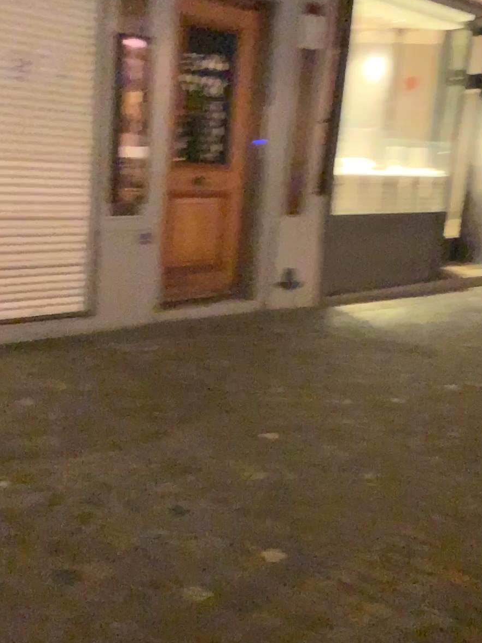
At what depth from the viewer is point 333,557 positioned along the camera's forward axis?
307 centimetres

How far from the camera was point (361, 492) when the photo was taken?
12.1ft

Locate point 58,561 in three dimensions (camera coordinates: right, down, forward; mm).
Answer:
(-598, 787, 2854)

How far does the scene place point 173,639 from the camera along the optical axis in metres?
2.48

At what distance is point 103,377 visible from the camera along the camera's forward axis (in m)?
4.82

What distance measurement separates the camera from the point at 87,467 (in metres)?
3.63

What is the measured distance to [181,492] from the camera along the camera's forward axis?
3515 mm

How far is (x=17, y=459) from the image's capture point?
361 cm

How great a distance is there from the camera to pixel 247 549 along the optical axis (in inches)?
122

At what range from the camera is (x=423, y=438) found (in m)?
4.42
